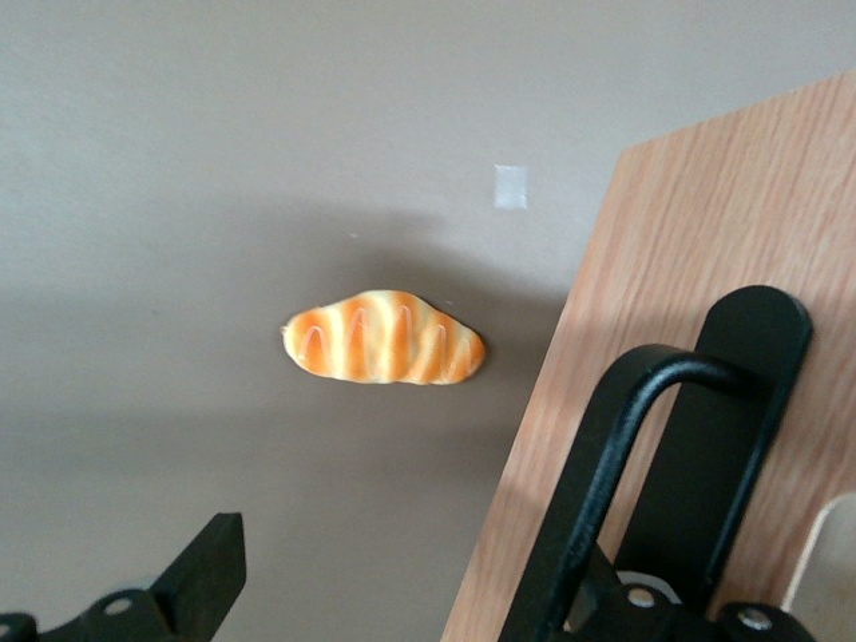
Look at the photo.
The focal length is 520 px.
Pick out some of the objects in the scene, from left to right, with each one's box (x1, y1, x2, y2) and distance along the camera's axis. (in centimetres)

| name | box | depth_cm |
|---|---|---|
| bread loaf | [282, 290, 486, 384] | 32.8 |
| wooden cabinet door | [443, 72, 856, 642] | 15.3 |
| black door handle | [500, 286, 812, 642] | 12.5 |

